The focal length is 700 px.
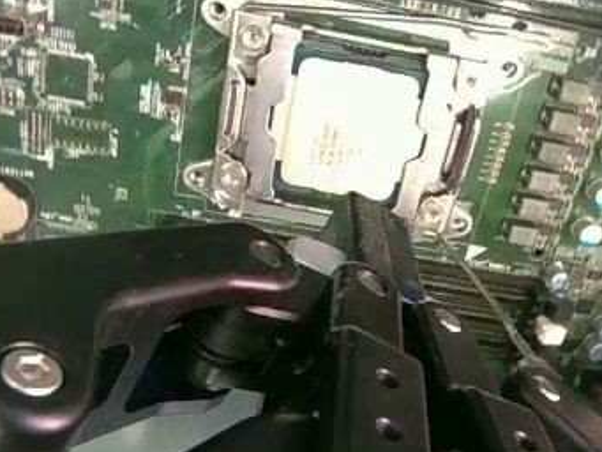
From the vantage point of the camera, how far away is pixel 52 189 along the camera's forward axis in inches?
9.91

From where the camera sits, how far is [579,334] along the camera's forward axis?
27.3 cm

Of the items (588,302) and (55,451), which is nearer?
(55,451)

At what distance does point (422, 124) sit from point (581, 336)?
114mm

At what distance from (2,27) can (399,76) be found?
0.402 feet

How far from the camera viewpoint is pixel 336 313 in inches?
4.23

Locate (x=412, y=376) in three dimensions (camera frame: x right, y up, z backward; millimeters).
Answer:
(15, -21, -94)

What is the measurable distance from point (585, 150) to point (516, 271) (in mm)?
51

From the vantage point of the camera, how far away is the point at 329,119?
0.230 metres

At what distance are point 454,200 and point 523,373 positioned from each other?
13.7cm

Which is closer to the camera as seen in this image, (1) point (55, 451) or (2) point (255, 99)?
(1) point (55, 451)

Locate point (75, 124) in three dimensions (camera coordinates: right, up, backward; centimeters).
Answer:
(-7.7, 3.4, -24.1)

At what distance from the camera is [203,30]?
22.7 cm

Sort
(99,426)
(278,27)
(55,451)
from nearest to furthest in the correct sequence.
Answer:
(55,451), (99,426), (278,27)

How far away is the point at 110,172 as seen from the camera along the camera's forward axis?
0.249 m

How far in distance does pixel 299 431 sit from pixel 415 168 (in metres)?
0.163

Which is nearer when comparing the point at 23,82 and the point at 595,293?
the point at 23,82

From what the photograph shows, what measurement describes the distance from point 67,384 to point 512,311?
0.222 meters

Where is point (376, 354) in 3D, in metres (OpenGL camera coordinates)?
(0.011, -0.018, -0.095)

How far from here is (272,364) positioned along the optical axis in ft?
0.369

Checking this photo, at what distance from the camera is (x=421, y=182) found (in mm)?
239

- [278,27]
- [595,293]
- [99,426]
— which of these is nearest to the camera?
[99,426]

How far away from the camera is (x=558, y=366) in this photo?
28.1 cm
